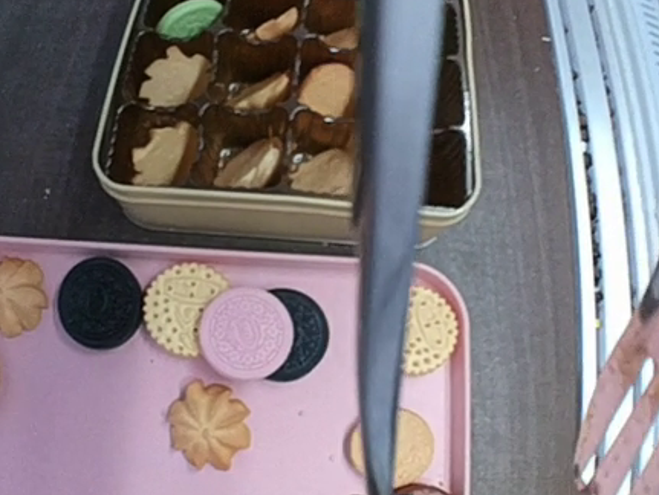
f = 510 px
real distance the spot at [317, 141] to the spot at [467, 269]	11.0 cm.
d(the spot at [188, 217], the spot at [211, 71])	7.8 cm.
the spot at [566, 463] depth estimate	26.0 cm.
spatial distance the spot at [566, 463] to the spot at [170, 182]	26.7 cm.
